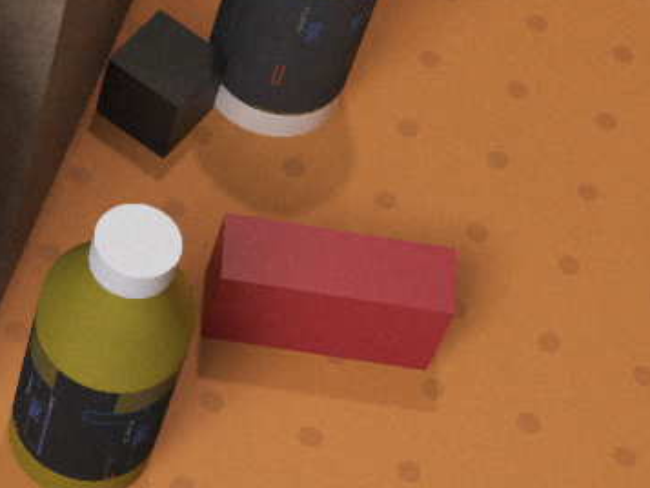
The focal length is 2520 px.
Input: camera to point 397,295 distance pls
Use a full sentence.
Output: Measured from the camera, point 397,295 is 967mm away.
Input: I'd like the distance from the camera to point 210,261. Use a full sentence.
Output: By my estimate, point 210,261 is 994mm from the camera.
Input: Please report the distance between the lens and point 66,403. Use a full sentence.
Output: Point 66,403 sits 884mm from the camera.
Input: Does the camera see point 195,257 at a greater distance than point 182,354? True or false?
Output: True
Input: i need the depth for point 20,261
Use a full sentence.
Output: From the lens, point 20,261 is about 988mm away.
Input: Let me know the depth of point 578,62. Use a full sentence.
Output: Measured from the camera, point 578,62 is 1111mm away.
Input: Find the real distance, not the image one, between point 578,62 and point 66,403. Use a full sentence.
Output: The actual distance between point 578,62 and point 66,403 is close to 333mm.
